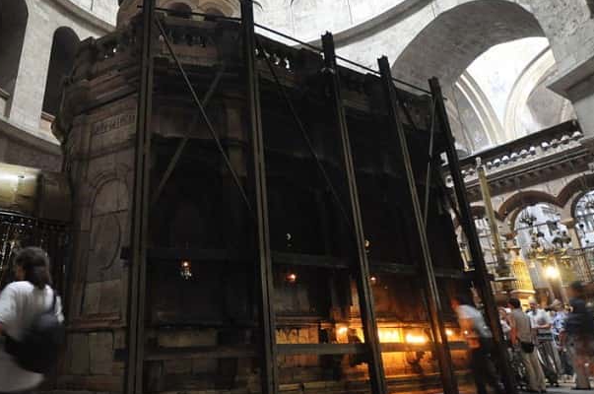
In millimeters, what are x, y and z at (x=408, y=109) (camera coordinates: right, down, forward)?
(2461, -2054, 10499)

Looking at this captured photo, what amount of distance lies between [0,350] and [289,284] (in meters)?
5.51

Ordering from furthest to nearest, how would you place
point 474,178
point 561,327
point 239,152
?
point 474,178
point 561,327
point 239,152

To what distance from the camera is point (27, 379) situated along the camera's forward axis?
2.41 metres

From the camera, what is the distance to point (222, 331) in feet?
22.0

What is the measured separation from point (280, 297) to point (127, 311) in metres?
2.82

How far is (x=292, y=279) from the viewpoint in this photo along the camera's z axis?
7.66 m

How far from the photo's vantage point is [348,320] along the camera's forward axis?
791 centimetres

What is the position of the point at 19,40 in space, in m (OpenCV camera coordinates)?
(-10.34, -5.80, 14.31)

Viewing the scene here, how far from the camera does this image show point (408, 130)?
10296 millimetres

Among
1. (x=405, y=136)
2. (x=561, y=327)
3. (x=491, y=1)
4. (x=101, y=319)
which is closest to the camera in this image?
(x=101, y=319)

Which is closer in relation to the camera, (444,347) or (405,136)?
(444,347)

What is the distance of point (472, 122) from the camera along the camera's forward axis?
27.5m

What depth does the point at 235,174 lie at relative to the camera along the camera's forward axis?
22.0ft

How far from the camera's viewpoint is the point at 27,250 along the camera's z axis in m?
2.55

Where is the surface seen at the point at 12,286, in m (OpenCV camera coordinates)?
(-1.75, 0.55, 2.48)

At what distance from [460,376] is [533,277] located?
13.2 meters

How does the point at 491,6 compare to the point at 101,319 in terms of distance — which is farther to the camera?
the point at 491,6

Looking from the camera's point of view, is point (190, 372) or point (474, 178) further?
point (474, 178)

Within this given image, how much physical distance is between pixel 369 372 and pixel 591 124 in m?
9.55

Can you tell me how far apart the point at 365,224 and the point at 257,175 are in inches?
143

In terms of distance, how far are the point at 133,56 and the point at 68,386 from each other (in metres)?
5.24

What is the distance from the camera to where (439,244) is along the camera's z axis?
10455 mm
